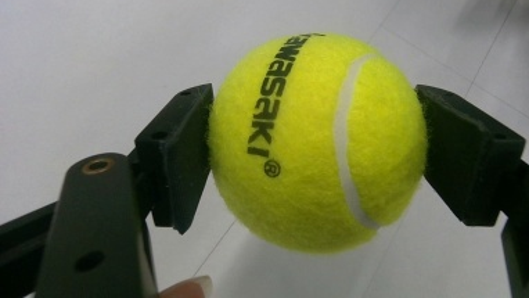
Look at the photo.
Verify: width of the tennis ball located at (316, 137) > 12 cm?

No.

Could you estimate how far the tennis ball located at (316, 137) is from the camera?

7.6 cm.

